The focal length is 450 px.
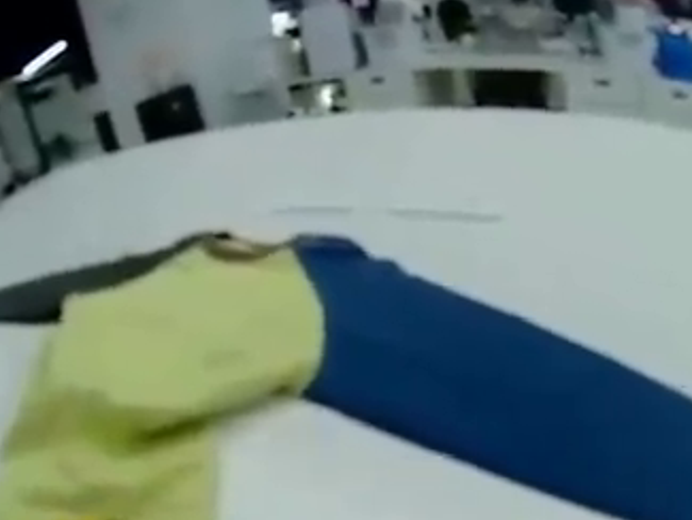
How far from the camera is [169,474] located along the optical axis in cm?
21.8

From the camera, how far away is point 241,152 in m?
0.929

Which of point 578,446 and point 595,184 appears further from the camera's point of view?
point 595,184

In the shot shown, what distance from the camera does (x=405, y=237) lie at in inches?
17.35

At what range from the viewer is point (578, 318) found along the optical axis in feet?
0.958

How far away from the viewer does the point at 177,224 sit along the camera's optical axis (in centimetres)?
59.7

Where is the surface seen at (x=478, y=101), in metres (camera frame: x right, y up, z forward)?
(0.964, 1.186, 3.055)

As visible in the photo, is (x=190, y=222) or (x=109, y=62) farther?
(x=109, y=62)

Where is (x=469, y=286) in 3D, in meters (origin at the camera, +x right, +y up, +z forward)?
(0.099, -0.020, 0.348)

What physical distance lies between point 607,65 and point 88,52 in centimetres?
341.9

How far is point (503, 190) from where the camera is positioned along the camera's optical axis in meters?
0.516

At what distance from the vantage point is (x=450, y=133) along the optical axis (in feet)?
2.585

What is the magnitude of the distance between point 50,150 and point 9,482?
20.179ft

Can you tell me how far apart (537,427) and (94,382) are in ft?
0.873

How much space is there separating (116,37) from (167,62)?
0.520 metres

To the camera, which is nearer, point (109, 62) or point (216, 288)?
point (216, 288)

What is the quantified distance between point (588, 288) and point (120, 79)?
10.899ft

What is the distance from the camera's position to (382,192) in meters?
0.560

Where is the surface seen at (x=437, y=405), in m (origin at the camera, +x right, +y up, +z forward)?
(0.053, -0.081, 0.240)

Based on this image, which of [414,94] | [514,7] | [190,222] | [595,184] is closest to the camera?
[595,184]

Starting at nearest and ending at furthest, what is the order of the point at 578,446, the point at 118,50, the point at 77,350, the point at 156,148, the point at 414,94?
the point at 578,446 < the point at 77,350 < the point at 156,148 < the point at 414,94 < the point at 118,50

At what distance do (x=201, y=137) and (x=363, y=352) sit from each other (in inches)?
44.58

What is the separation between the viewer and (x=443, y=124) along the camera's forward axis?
86.6cm
